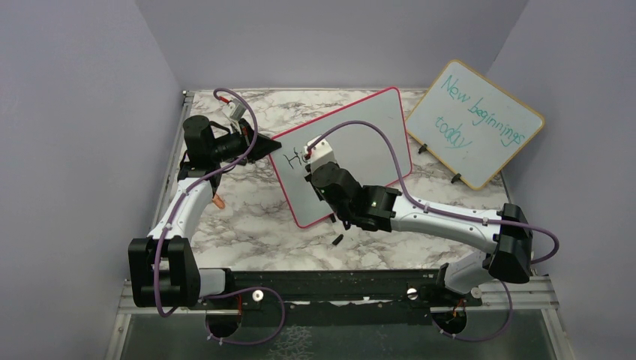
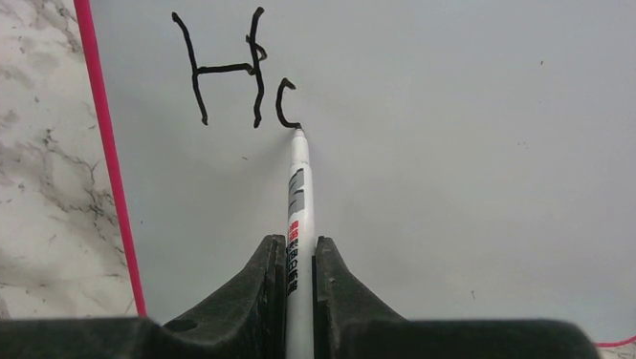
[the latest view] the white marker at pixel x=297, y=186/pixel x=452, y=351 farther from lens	The white marker at pixel x=297, y=186
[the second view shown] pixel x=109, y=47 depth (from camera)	18 cm
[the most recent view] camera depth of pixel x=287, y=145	21 cm
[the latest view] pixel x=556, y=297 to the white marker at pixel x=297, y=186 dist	26 cm
